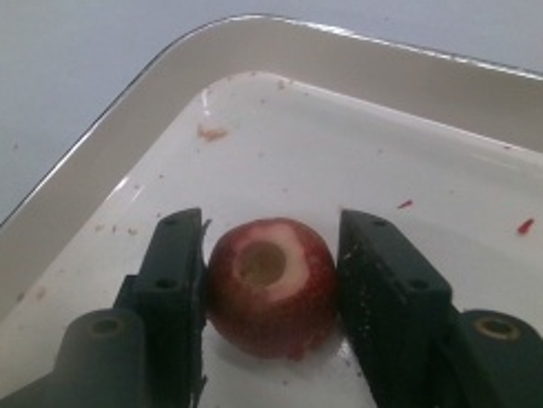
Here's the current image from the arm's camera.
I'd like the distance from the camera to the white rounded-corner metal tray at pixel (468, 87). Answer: Approx. 126 millimetres
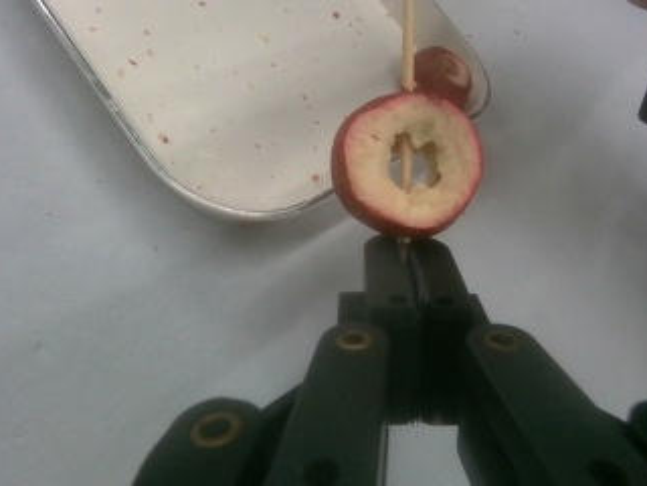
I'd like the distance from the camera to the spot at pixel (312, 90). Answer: Approx. 165 millimetres
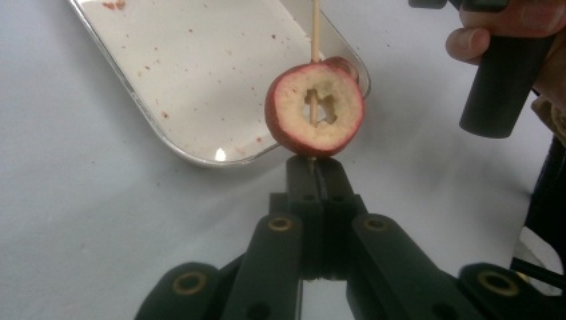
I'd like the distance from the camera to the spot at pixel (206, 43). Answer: Approx. 168 millimetres
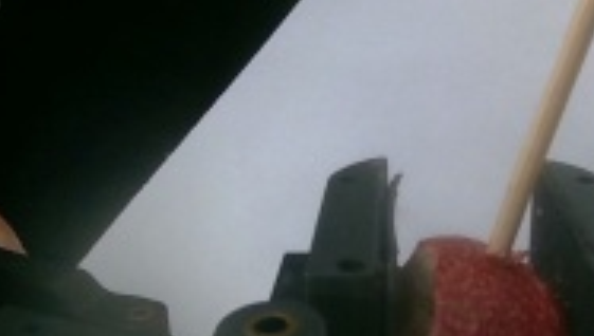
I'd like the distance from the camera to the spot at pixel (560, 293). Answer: Approx. 84 millimetres
